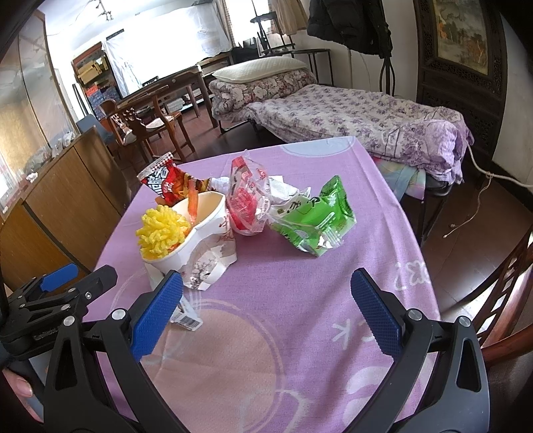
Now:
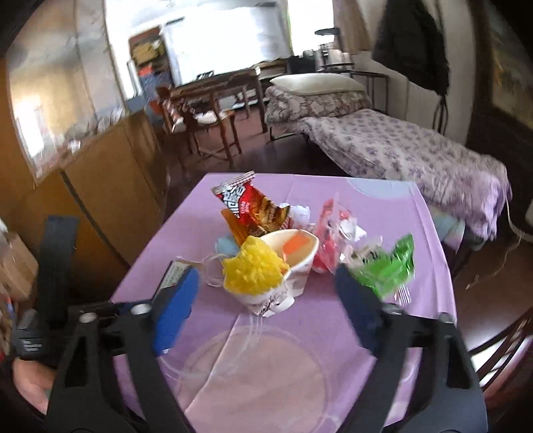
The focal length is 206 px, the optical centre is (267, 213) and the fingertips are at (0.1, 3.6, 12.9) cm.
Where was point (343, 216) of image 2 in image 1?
[263, 174]
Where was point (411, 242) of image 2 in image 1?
[338, 183]
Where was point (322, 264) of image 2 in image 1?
[242, 224]
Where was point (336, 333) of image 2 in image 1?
[279, 296]
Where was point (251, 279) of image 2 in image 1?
[150, 240]
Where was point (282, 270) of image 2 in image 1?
[184, 228]
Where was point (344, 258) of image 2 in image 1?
[260, 212]
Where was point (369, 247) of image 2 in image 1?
[293, 198]
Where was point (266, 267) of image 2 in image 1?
[161, 227]
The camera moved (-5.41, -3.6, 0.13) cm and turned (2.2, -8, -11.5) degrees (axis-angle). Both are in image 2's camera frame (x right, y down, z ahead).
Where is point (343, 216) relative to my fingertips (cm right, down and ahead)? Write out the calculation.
Match in image 1: (263, 174)
Lens distortion: too large to triangulate
Depth by eye: about 19.0 cm
Right of the camera: about 7.4 cm
Down from the camera: about 0.2 cm
From the fingertips = (right, down, depth) - fingertips = (7.4, 0.2, 19.0) - (0.1, 3.6, 12.9) = (7.3, -3.4, 6.1) cm
Between the fingers? no
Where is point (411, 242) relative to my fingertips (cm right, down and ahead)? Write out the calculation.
Match in image 1: (338, 183)
Lens distortion: too large to triangulate
Depth by eye: about 17.8 cm
Right of the camera: about 15.3 cm
Down from the camera: about 3.1 cm
From the fingertips = (right, down, depth) - fingertips = (15.3, 3.1, 17.8) - (0.1, 3.6, 12.9) = (15.2, -0.5, 4.9) cm
Between the fingers? no
